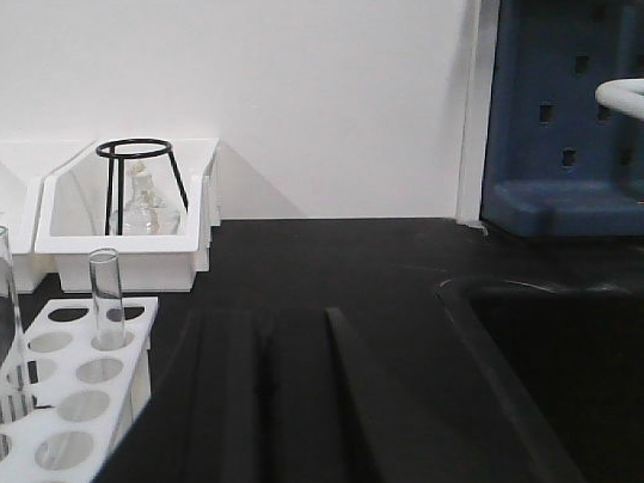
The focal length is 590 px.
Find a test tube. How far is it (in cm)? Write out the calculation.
Pixel: (103, 261)
Opposite edges: (104, 248), (110, 349)
Apparent span = sqrt((110 - 104)^2 + (349 - 248)^2) = 101 px
Physical span ≈ 5.5 cm
Distance = focal length * physical span / apparent span = 590 * 5.5 / 101 = 32.1 cm
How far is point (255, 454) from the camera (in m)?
0.07
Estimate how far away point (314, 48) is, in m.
0.73
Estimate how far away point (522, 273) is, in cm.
62.4
